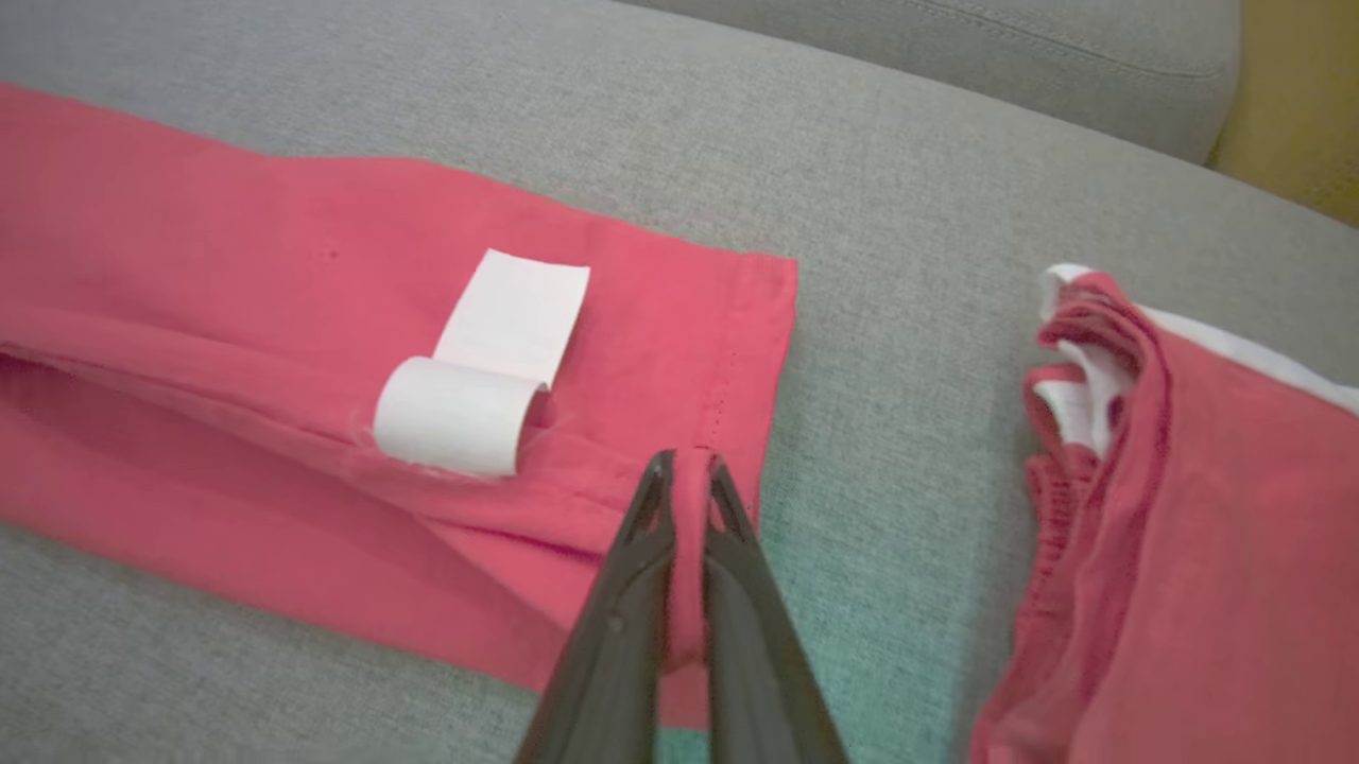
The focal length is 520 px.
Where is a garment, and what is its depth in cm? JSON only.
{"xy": [228, 277], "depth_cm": 13.8}
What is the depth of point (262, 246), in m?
0.143
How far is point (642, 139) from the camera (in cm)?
19.2
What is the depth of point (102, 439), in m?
0.128
